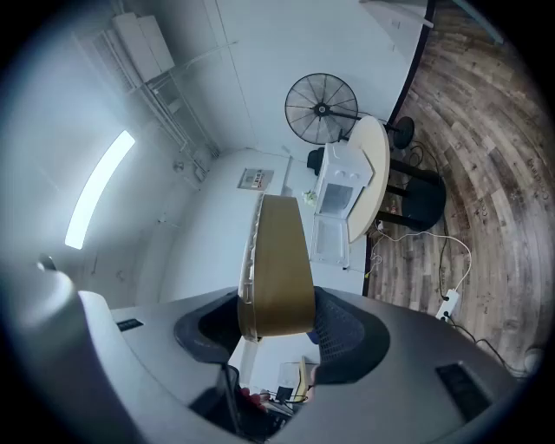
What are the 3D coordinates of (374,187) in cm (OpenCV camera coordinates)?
(47.2, -18.2, 56.0)

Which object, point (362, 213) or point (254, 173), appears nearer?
point (362, 213)

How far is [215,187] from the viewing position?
6.881 feet

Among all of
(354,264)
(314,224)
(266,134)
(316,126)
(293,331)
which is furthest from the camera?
(266,134)

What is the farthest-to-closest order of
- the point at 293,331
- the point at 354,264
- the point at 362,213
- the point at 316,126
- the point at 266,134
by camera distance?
1. the point at 266,134
2. the point at 354,264
3. the point at 316,126
4. the point at 362,213
5. the point at 293,331

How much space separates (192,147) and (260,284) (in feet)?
8.729

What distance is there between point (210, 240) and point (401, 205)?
2.486 m

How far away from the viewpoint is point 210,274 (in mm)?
1605

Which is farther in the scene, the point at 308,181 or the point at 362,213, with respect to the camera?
the point at 308,181

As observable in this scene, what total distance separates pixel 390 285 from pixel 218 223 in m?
2.358

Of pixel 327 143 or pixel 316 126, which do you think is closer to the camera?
pixel 327 143

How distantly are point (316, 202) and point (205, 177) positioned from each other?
2302 millimetres

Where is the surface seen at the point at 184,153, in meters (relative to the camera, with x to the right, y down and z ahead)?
(-1.557, -1.142, 1.694)

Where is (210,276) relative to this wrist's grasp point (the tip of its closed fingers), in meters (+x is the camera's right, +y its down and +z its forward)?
(-0.947, 0.663, 1.489)

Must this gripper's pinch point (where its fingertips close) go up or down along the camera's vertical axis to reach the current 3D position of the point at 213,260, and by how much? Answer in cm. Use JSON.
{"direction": "down", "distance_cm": 45.6}

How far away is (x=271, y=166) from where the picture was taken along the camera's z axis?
2.137 metres

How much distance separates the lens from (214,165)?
7.585ft

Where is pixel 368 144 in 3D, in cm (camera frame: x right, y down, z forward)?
(54.0, -48.4, 63.0)

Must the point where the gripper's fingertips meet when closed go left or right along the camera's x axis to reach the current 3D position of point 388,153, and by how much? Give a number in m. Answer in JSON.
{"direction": "right", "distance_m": 0.501}

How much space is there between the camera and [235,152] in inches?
93.37

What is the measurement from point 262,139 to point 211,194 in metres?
1.319

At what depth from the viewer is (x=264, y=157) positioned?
7.326 ft

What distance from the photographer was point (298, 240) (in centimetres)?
10.7

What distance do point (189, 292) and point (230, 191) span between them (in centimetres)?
168.2

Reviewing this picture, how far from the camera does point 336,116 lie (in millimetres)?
1134

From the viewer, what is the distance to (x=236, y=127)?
1.894 metres

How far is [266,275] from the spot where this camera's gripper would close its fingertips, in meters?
0.027
